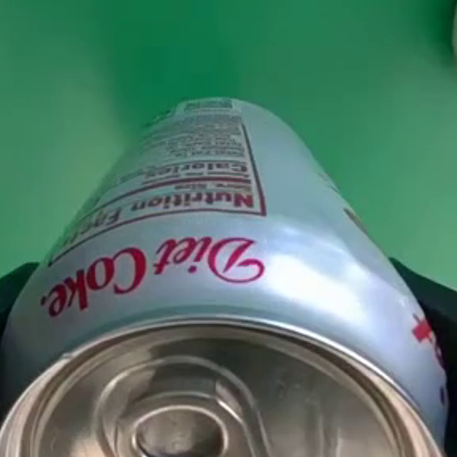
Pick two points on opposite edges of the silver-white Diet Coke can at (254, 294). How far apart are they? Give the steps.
True span ≈ 5.9 cm
Edges: (21, 294), (410, 294)
Span in the image = 410 - 21 = 389 px
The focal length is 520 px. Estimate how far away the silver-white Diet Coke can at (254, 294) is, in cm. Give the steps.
Distance from the camera = focal length * true span / span in the image = 520 * 5.9 / 389 = 7.9 cm
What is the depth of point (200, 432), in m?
0.081
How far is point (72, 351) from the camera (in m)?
0.072
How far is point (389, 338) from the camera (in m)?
0.076
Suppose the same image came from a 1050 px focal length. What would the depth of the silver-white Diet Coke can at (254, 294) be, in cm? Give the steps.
Distance from the camera = focal length * true span / span in the image = 1050 * 5.9 / 389 = 15.9 cm
